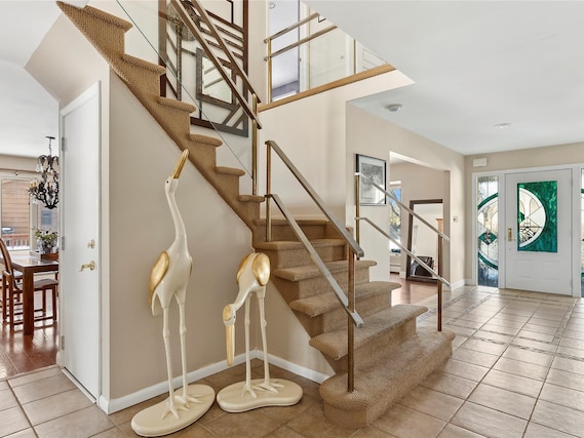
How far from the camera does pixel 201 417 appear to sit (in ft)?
7.01

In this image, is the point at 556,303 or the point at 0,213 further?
the point at 0,213

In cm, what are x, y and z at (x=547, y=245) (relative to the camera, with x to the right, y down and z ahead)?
(420, 44, 598)

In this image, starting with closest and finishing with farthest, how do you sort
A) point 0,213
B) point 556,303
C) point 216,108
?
point 216,108
point 556,303
point 0,213

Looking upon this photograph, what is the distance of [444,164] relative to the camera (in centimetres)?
594

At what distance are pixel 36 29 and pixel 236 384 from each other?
8.76ft

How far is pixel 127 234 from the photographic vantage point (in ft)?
7.33

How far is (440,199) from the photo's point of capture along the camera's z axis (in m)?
7.30

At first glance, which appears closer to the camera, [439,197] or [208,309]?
[208,309]

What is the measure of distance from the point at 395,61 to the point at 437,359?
7.95ft

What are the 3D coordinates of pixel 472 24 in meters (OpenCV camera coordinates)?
(1.16, -1.26, 2.33)

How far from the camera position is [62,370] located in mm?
2752

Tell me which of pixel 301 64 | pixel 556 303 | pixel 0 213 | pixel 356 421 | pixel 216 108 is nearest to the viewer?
pixel 356 421

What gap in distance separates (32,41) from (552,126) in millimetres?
5763

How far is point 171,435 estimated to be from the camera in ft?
6.42

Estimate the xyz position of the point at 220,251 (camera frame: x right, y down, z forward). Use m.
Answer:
(-0.57, 0.26, 2.79)

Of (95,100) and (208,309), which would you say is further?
(208,309)

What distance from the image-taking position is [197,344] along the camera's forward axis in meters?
2.65

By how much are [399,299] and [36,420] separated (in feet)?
14.9

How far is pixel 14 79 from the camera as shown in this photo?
3280 mm

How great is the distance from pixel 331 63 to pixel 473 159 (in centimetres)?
391

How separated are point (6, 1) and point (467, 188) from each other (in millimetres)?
6883

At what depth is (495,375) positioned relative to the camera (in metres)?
2.81
